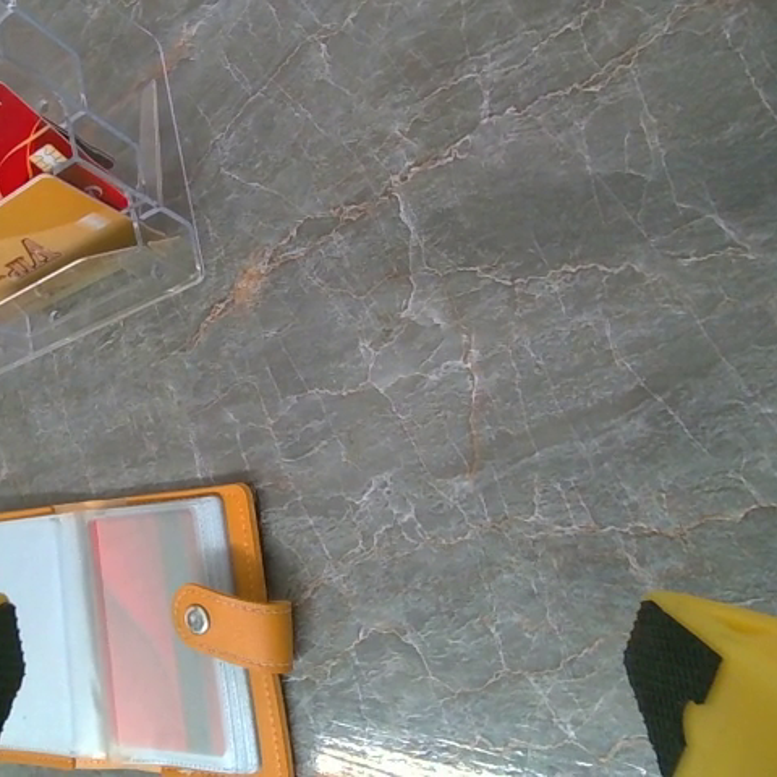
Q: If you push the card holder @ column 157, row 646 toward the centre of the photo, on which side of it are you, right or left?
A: Left
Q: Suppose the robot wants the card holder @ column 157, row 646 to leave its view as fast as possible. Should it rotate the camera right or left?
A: Right
